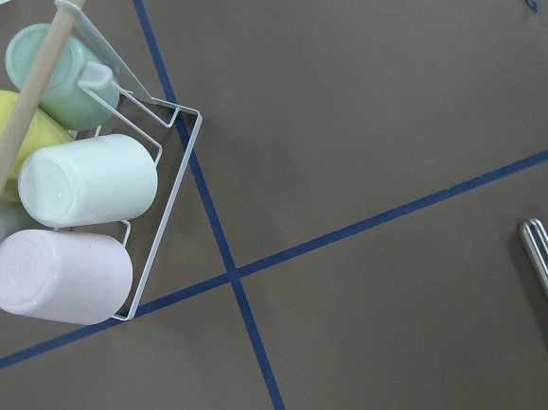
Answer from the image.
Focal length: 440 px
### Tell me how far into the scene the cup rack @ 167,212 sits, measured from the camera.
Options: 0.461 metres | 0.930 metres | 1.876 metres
0.461 metres

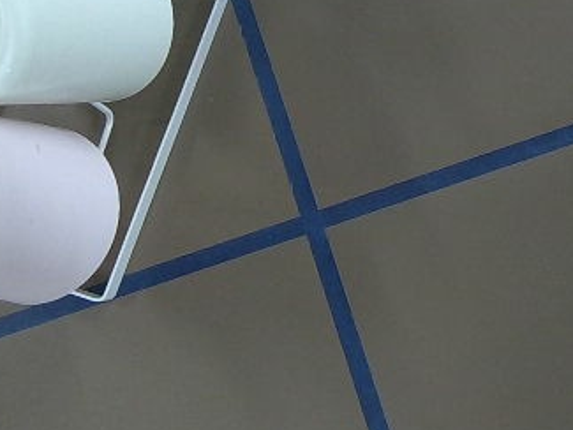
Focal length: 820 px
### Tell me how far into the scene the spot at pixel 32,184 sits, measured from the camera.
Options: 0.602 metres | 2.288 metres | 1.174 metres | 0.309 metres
0.309 metres

